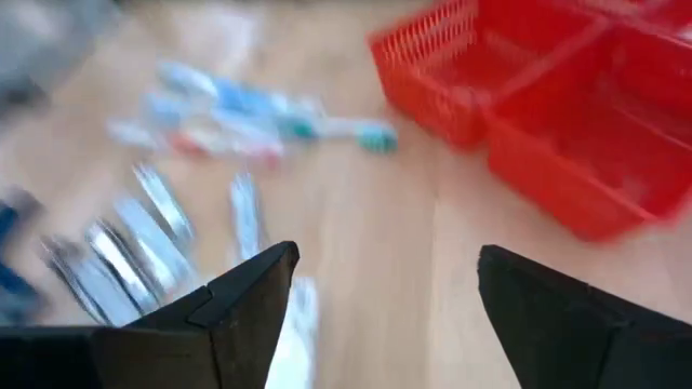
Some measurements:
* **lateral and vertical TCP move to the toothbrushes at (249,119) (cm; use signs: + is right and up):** -9, 1
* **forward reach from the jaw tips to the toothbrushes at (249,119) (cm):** 20
